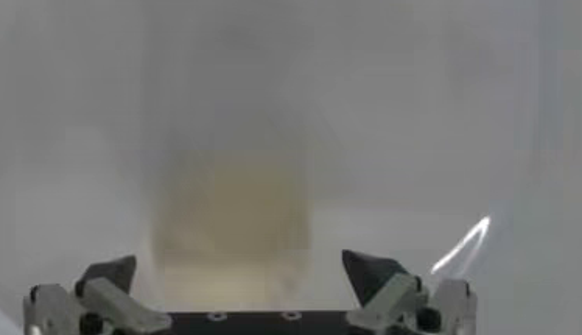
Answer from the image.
How do the point at column 529, row 144 and the point at column 69, row 186 compare, which is closer to the camera?
A) the point at column 529, row 144 B) the point at column 69, row 186
B) the point at column 69, row 186
Is the point at column 201, row 169 more distant from the camera than 10 centimetres?
A) No B) Yes
B) Yes
How far off is the point at column 430, row 3 from the point at column 260, row 3?
A) 20 centimetres B) 9 centimetres
B) 9 centimetres
Looking at this photo, would you say the point at column 486, row 74 is nearer to the camera than the point at column 260, row 3?
A) No B) Yes
A) No
Check whether the distance from the camera to the point at column 301, row 17 exceeds 46 centimetres.
A) Yes B) No
B) No
More than 60 centimetres between the camera and the point at column 430, row 3?
A) No B) Yes
A) No
Estimate, in the real 3D scene, the distance from the point at column 301, row 17 to the point at column 69, row 186.
A) 14 centimetres B) 9 centimetres
A) 14 centimetres
Straight-line distance, the point at column 529, row 144 to the point at column 486, row 74?
A) 1 centimetre B) 5 centimetres C) 2 centimetres D) 3 centimetres
B) 5 centimetres
